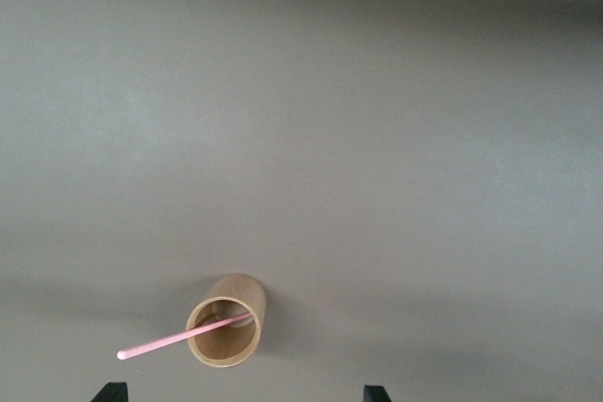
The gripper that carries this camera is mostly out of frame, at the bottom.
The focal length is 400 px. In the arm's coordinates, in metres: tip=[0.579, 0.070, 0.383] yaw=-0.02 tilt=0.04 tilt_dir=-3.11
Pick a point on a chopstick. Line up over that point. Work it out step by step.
Chopstick: pixel (187, 335)
Going straight down, the gripper lands at: (276, 260)
Gap right in the picture ≈ -0.091 m
Gap up in the picture ≈ -0.061 m
Picture right, in the arm's axes = (cos(yaw), sin(yaw)) = (cos(-0.02), sin(-0.02)) = (1.000, -0.020)
Picture up, in the arm's axes = (-sin(yaw), cos(yaw)) = (0.020, 1.000)
Move = gap right × picture right + gap up × picture up = -0.091 × (1.000, -0.020) + (-0.061) × (0.020, 1.000) = (-0.092, -0.059) m
Target = tip + move = (0.579, 0.070) + (-0.092, -0.059) = (0.487, 0.011) m
Length of the move = √((-0.092)² + (-0.059)²) = 0.109 m
Already lined up (within 0.02 m)? 0.109 ≥ 0.02, so no
